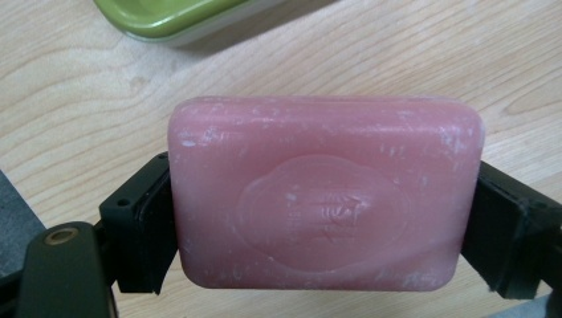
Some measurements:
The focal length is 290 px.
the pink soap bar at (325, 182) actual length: 71 mm
